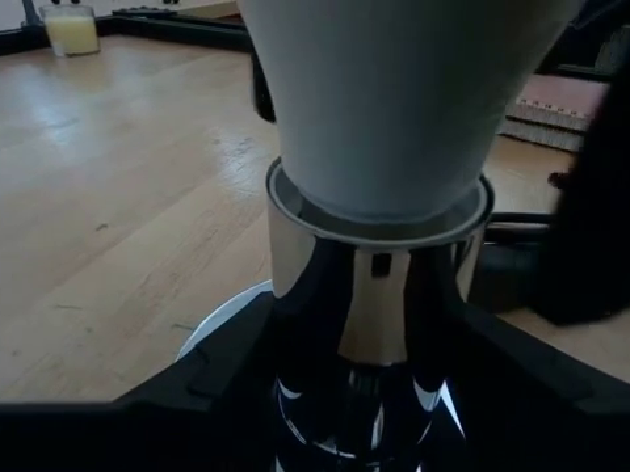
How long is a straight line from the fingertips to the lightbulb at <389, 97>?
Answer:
Estimated at 6.5 cm.
